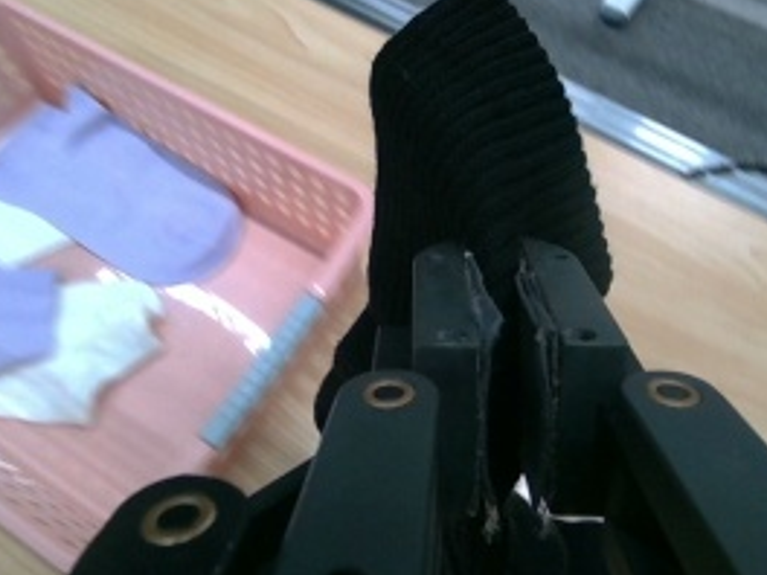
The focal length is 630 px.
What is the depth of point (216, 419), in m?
0.270
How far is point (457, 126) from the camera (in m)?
0.098
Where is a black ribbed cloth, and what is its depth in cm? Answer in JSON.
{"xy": [483, 184], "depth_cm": 9.7}
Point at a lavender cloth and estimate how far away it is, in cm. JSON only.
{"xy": [74, 169], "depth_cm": 40.9}
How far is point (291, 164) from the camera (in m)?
0.341
